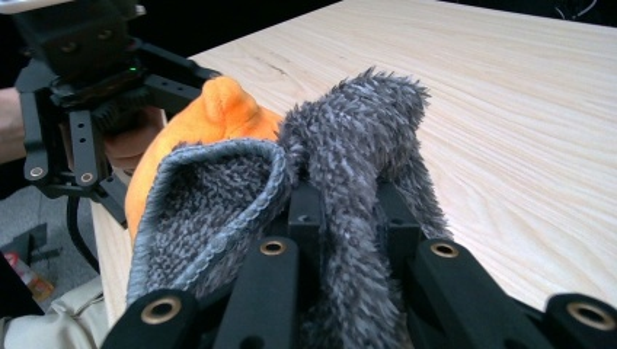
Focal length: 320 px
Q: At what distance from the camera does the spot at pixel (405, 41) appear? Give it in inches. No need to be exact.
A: 18in
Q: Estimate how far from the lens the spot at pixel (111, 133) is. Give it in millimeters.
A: 204mm
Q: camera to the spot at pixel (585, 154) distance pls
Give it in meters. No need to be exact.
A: 0.24m
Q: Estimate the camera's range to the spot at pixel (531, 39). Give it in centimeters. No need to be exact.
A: 39cm
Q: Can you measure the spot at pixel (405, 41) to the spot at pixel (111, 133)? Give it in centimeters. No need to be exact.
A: 40cm
